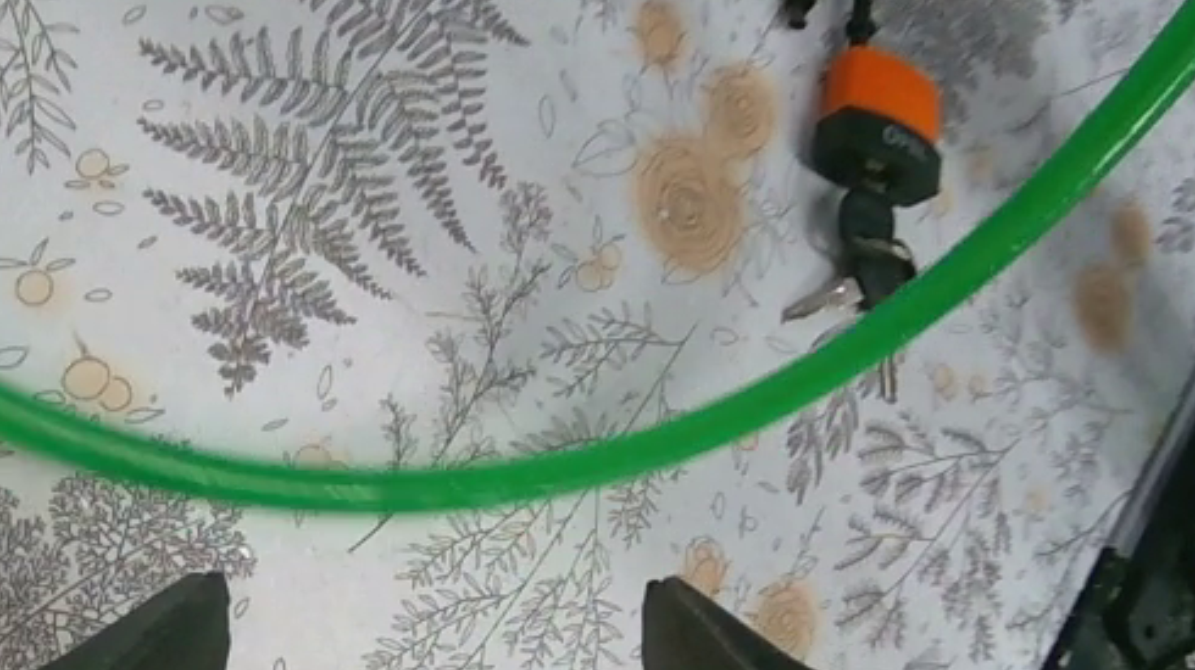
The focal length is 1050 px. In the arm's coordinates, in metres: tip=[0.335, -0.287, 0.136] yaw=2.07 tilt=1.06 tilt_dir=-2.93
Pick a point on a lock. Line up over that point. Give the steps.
Lock: at (881, 98)
Spot straight below the gripper: (210, 590)
Offset right in the picture: about 0.214 m
Offset up in the picture: about 0.165 m
Picture right, in the arm's axes = (cos(yaw), sin(yaw)) = (cos(2.07), sin(2.07)) = (-0.479, 0.878)
Picture up, in the arm's axes = (-sin(yaw), cos(yaw)) = (-0.878, -0.479)
Move = offset right * picture right + offset up * picture up = 0.214 * (-0.479, 0.878) + 0.165 * (-0.878, -0.479) = (-0.247, 0.109) m
New position = tip + move = (0.335, -0.287) + (-0.247, 0.109) = (0.088, -0.178) m
Distance to move = sqrt((-0.247)^2 + 0.109^2) = 0.270 m
Lined up before moving (within 0.02 m)? 0.270 >= 0.02, so no
